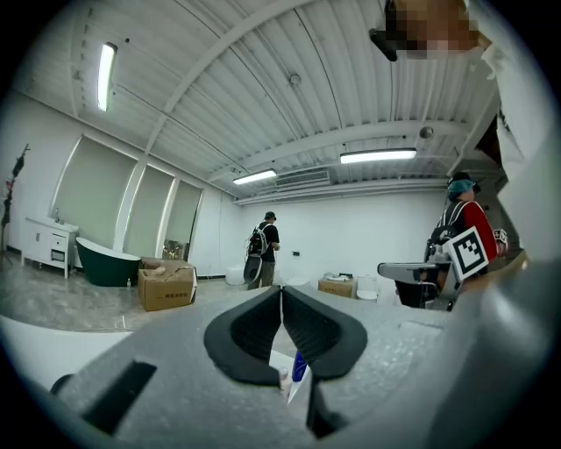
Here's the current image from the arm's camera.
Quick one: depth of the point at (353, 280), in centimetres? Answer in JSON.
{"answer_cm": 243.0}
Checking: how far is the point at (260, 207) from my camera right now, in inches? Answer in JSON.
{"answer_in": 173.0}
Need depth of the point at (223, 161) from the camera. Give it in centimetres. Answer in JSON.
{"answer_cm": 282.1}
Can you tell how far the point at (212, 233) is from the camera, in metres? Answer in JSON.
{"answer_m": 3.812}
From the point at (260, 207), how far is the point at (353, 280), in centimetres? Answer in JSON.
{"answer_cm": 340.7}
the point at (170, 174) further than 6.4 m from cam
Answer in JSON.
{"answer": false}
